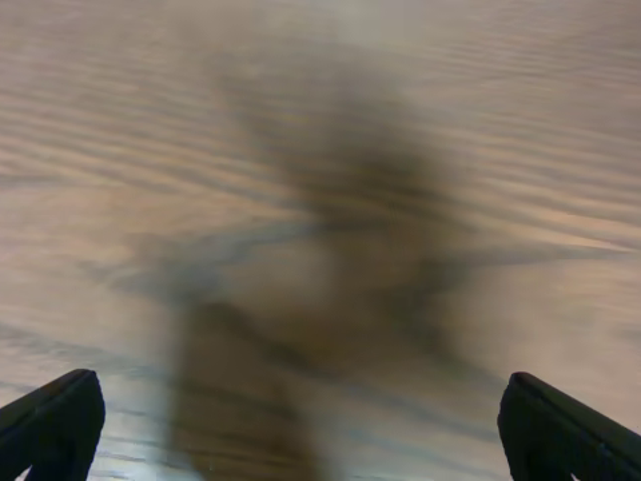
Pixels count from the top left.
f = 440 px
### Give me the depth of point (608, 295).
18.3cm

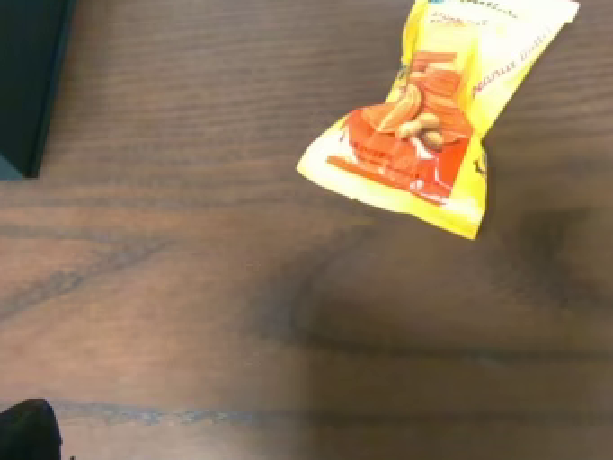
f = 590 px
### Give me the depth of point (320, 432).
19.3cm

